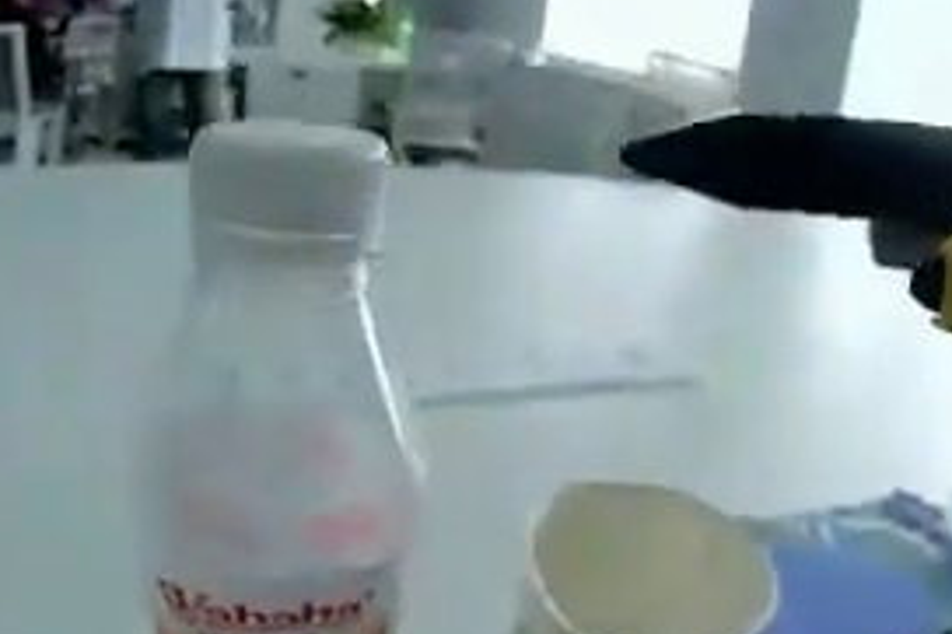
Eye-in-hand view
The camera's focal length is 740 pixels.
i need the depth for the white paper cup at pixel (649, 590)
Use metres. No need to be exact. Tell me briefly.
Measured from the camera, the white paper cup at pixel (649, 590) is 0.20 m away.
Camera distance of the white cap at pixel (267, 173), in metres? No need to be exact. Tell me briefly.
The white cap at pixel (267, 173) is at a depth of 0.10 m.
How long is the white cap at pixel (267, 173) physically, in metres? No need to be exact. Tell me briefly.
Taking its longest dimension, the white cap at pixel (267, 173) measures about 0.03 m.
